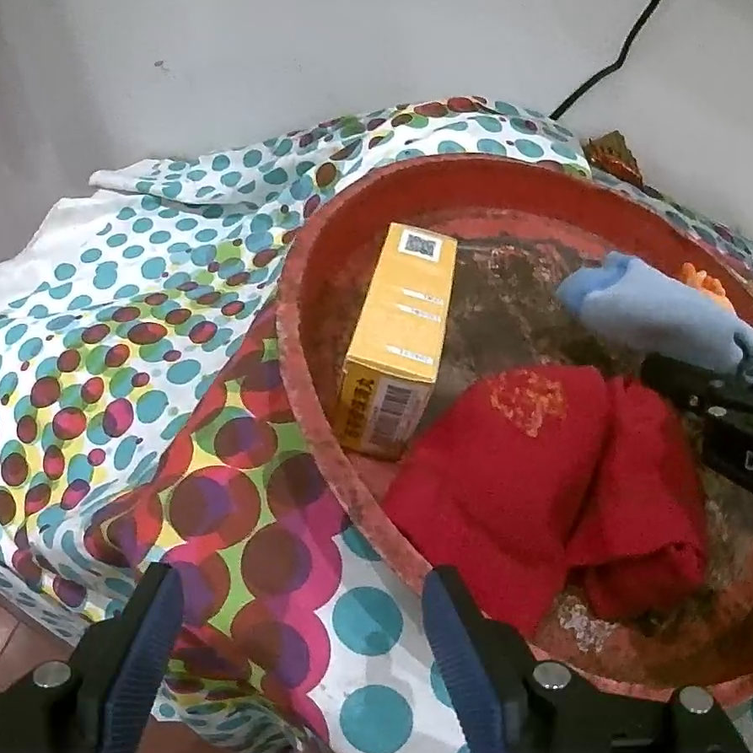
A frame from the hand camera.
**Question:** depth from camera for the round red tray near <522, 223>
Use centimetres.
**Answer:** 30.3 cm

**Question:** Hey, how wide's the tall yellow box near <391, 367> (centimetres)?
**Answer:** 2.9 cm

